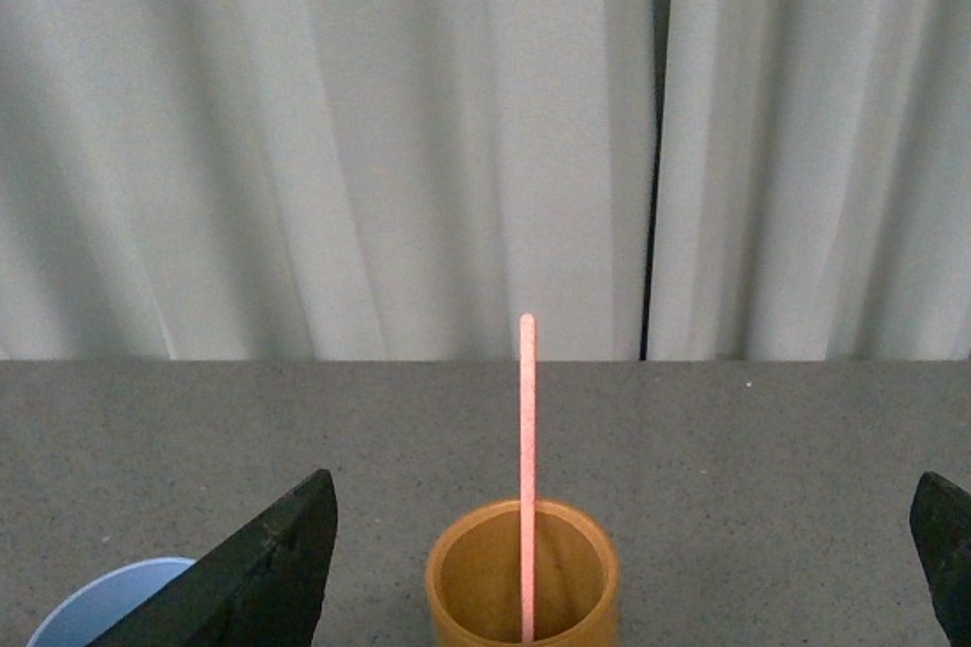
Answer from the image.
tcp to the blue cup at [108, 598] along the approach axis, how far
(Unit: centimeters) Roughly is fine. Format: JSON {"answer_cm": 14}
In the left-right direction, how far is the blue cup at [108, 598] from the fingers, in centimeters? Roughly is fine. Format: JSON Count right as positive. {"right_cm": -21}
